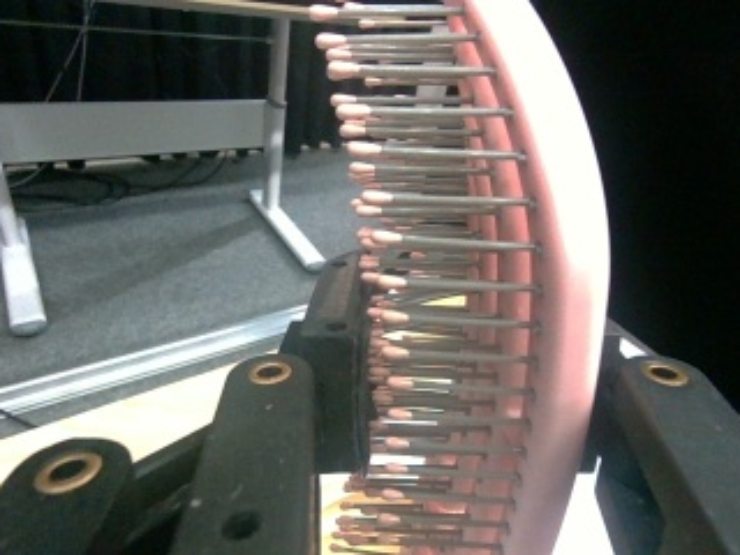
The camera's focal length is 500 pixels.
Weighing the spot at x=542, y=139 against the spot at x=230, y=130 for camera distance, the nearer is the spot at x=542, y=139.
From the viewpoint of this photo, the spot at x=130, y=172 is 187 centimeters away.
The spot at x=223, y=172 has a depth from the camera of 198 centimeters.
